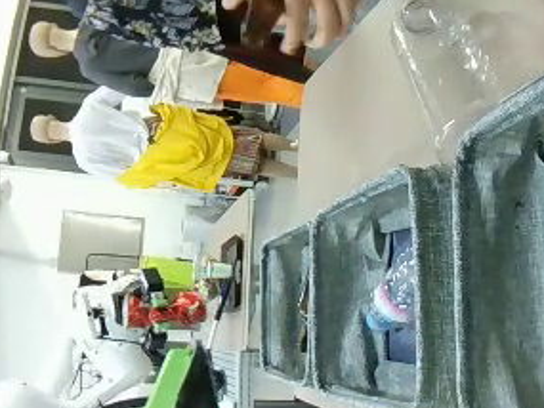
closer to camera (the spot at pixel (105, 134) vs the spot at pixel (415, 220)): the spot at pixel (415, 220)
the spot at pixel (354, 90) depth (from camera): 1.0 meters
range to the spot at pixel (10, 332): 5.1 meters
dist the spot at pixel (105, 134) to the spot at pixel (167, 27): 1.5 meters
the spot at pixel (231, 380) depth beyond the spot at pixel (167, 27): 0.6 meters
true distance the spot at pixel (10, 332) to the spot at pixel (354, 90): 4.7 meters
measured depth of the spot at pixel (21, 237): 5.3 meters
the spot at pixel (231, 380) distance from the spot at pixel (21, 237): 3.3 meters
